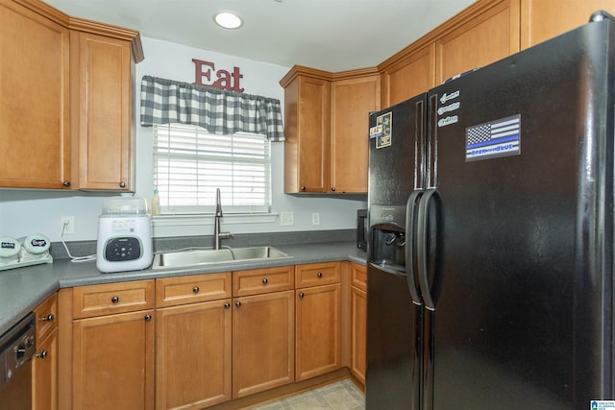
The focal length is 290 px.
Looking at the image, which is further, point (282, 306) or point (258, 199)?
point (258, 199)

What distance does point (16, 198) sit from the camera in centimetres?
172

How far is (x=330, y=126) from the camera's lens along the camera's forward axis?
2328 millimetres

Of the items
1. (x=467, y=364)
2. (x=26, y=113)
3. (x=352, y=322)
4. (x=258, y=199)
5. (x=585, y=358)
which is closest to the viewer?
(x=585, y=358)

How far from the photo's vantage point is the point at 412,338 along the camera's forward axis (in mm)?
1146

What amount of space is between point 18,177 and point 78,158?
0.28 meters

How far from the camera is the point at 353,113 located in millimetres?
2279

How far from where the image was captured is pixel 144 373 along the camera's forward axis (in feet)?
4.94

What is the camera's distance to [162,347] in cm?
155

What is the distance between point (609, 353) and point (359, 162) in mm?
1752

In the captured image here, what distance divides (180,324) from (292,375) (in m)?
0.80

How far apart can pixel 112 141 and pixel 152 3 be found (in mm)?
834

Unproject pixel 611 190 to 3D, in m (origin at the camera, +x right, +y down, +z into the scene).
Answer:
(0.69, -0.03, 0.66)

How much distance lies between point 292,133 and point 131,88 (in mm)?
1112

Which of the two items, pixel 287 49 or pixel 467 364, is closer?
pixel 467 364

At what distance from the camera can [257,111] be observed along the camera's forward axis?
2350 millimetres

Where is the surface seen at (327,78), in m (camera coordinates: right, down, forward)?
(0.15, -0.99, 2.29)

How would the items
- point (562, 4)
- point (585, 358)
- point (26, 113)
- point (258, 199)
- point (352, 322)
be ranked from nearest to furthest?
1. point (585, 358)
2. point (562, 4)
3. point (26, 113)
4. point (352, 322)
5. point (258, 199)

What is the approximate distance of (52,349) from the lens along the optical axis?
131cm

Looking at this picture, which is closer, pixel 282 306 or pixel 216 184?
pixel 282 306

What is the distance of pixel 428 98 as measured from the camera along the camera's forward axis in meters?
1.11

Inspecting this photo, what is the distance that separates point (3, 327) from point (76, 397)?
759mm

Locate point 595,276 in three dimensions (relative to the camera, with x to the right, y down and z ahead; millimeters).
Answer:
(652, 161, 660)
